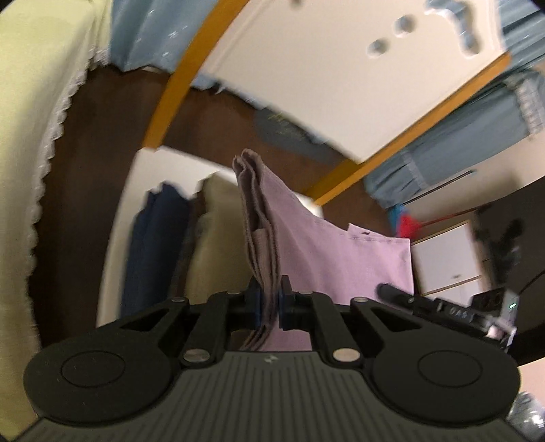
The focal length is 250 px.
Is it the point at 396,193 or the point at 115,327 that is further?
the point at 396,193

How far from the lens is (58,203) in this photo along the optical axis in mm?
467

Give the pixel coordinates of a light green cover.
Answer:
(24, 136)

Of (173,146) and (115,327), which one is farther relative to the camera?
(173,146)

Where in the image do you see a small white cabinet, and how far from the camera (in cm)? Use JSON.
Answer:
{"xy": [446, 262], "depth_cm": 149.7}

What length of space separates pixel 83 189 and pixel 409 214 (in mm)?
2078

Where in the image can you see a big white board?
(317,68)

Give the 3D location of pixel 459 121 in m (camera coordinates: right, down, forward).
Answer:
(1.182, -0.648, 1.205)

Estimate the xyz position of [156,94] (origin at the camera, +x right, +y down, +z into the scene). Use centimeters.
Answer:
(-44.1, -48.7, 79.4)

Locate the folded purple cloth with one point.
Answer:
(307, 245)

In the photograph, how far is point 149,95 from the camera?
0.770 meters

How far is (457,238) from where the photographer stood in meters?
1.450

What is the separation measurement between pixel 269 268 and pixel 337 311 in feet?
0.154

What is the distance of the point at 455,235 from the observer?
1.466m

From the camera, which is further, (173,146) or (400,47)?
(173,146)

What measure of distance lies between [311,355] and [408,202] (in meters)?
1.991

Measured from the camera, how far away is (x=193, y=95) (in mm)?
915

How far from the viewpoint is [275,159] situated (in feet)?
3.548

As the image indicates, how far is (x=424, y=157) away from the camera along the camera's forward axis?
55.56 inches

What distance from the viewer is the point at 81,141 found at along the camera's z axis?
1.817 feet

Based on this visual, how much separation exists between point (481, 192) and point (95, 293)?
7.013 feet
